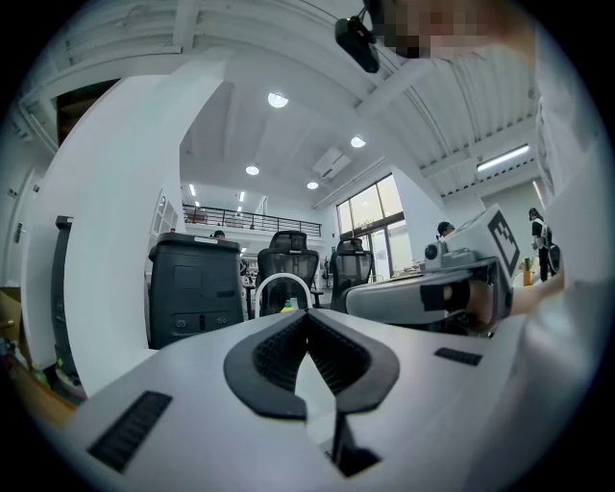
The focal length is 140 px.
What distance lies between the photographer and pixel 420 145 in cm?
165.5

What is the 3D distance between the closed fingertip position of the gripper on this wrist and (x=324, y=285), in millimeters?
6623

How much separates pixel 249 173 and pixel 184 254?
18.473 ft

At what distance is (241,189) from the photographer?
5.560 m

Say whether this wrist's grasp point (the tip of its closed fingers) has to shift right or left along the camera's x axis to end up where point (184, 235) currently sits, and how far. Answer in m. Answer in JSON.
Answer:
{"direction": "left", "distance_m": 0.639}

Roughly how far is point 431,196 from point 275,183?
567.3 centimetres

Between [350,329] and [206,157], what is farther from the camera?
[206,157]

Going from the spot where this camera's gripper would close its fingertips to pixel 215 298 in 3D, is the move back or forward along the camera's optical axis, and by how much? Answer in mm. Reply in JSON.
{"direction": "forward", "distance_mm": 610}

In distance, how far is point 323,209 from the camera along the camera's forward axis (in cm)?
767.6

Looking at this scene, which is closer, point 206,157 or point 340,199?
point 206,157

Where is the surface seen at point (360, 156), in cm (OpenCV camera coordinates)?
(206.2, -335.1, 484.6)

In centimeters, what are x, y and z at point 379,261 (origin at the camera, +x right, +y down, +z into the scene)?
(283.8, 70.9, 531.5)

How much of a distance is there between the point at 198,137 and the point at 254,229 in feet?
13.305

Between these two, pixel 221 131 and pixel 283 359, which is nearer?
pixel 283 359

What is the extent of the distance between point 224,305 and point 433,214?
509.1 centimetres

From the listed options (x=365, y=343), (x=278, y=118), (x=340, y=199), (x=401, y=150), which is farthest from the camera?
(x=340, y=199)

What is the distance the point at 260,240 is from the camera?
588.5 cm

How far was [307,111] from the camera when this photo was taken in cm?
335.7

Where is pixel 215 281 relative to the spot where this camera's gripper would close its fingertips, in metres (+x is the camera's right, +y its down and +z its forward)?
(-0.534, 0.163, 0.635)

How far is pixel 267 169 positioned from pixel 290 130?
191.6cm

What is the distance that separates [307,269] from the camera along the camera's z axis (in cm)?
115.7

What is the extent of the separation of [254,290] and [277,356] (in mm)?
1248

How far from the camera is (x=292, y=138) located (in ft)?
13.849

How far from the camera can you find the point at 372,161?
15.569ft

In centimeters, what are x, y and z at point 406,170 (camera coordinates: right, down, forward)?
(170.6, -125.0, 202.4)

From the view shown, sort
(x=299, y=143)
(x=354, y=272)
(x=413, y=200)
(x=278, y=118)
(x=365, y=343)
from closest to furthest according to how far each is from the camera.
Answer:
(x=365, y=343), (x=354, y=272), (x=278, y=118), (x=413, y=200), (x=299, y=143)

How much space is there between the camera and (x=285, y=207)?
21.992ft
